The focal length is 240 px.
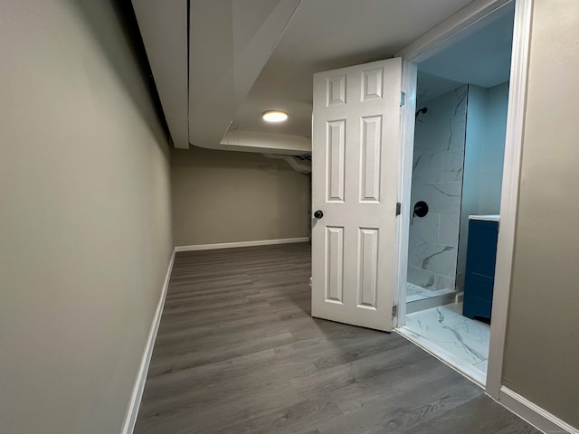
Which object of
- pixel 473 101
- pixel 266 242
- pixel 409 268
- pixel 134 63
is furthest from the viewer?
pixel 266 242

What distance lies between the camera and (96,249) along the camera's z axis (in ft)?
2.77

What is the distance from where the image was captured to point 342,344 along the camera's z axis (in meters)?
1.78

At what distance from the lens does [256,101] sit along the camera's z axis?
2832 millimetres

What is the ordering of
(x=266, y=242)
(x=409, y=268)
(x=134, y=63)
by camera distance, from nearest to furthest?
1. (x=134, y=63)
2. (x=409, y=268)
3. (x=266, y=242)

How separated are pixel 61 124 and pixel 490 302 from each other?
9.65 feet

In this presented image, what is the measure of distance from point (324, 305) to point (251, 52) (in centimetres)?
196

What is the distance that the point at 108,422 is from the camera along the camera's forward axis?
0.89 meters

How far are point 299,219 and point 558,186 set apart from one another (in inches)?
196

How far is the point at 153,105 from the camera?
2.27 metres

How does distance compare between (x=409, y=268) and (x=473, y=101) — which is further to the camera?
(x=409, y=268)

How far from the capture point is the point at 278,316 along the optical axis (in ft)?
7.26

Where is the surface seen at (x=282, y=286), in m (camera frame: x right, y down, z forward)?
(-0.09, 0.87, 3.00)

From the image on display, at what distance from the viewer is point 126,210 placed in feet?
4.10

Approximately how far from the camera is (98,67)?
89 centimetres

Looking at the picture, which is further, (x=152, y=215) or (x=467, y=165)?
(x=467, y=165)

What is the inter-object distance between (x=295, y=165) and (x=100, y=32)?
180 inches

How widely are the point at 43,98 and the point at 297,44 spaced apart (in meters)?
1.62

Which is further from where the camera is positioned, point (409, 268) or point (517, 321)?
point (409, 268)

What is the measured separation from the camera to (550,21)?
106cm

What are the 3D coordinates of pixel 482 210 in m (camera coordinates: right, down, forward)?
(2.10, -0.07, 2.59)

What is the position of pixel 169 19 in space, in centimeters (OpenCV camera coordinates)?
(-57, -93, 112)

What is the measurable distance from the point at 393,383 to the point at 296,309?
1.09 meters
